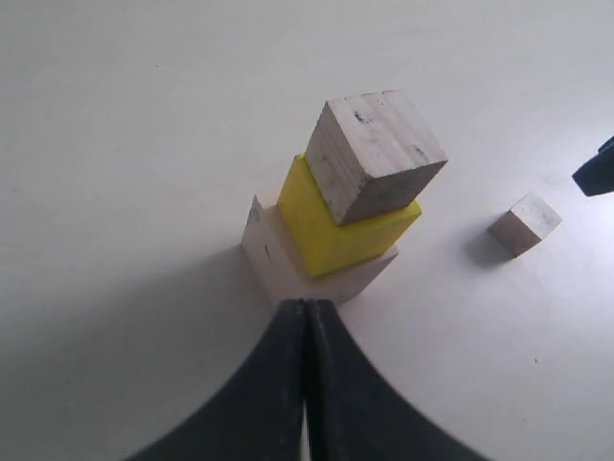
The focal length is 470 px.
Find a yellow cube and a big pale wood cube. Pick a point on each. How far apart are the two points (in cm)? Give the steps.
Yellow cube: pixel (331, 247), depth: about 27.0 cm
Big pale wood cube: pixel (374, 154), depth: about 23.2 cm
Difference in the image plane: about 5.2 cm
Depth difference = 27.0 - 23.2 = 3.8 cm
Straight-line distance = sqrt(difference in the image plane^2 + depth difference^2) = sqrt(5.2^2 + 3.8^2) = 6.4 cm
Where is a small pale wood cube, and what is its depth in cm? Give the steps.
Position in the image: (531, 220)
Edges: (504, 245), (546, 204)
Apparent size = sqrt((546 - 504)^2 + (245 - 204)^2) = 59 px
Actual size: about 5.5 cm
Depth = focal length * actual size / apparent size = 470 * 5.5 / 59 = 43.8 cm
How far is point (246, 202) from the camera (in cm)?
42.4
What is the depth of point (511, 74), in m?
0.616
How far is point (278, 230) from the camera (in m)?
0.320
